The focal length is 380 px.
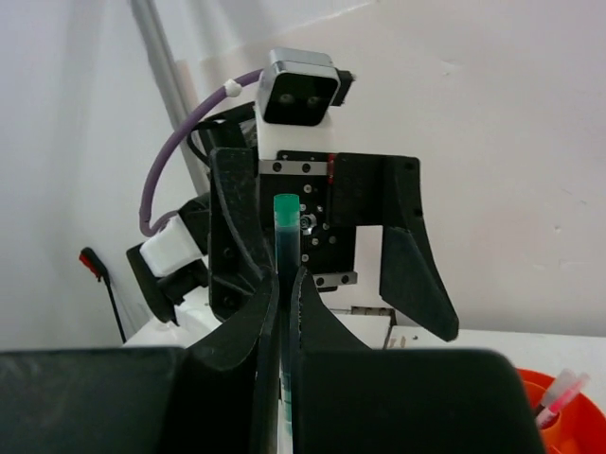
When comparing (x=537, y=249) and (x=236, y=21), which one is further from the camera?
(x=236, y=21)

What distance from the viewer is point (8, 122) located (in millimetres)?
974

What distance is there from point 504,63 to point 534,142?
0.119 m

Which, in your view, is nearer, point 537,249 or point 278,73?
point 278,73

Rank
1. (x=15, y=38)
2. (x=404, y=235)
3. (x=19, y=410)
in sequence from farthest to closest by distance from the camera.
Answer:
(x=15, y=38) → (x=404, y=235) → (x=19, y=410)

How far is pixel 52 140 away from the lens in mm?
947

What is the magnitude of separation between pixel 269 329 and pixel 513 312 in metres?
0.682

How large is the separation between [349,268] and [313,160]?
0.083m

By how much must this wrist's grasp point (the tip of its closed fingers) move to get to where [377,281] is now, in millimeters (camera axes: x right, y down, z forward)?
(148, 83, 588)

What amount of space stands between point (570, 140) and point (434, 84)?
20.3 centimetres

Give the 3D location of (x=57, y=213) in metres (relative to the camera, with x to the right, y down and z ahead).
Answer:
(-0.715, -0.047, 1.068)

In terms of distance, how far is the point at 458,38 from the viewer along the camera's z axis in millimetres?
519

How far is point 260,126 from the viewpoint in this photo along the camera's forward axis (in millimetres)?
241

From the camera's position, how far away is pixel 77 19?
77.2 centimetres

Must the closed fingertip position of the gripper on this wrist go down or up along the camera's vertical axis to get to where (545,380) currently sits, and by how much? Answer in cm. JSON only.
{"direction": "down", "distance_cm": 15.1}

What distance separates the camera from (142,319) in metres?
1.136

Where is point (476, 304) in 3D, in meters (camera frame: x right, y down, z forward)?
(0.308, 0.134, 0.667)

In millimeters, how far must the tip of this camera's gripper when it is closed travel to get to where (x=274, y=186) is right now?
102

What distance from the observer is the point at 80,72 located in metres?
0.827

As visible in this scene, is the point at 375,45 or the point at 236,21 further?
the point at 236,21

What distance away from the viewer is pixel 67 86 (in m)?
0.856

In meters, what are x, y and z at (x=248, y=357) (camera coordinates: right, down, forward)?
(-0.010, 0.022, 0.064)

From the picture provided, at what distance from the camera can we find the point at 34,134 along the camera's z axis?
0.959 metres

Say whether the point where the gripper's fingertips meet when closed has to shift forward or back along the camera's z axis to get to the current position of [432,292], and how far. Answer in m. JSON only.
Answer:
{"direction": "forward", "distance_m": 0.064}

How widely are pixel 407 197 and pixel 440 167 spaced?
395mm

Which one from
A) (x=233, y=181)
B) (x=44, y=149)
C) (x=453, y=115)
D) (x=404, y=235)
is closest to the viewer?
(x=233, y=181)

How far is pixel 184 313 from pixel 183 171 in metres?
0.408
